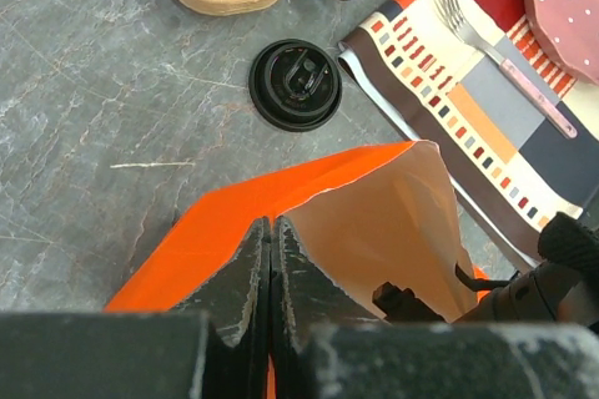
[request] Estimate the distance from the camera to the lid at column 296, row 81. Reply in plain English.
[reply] It's roughly 44.8 cm from the lens.
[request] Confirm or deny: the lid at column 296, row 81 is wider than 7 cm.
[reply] Yes.
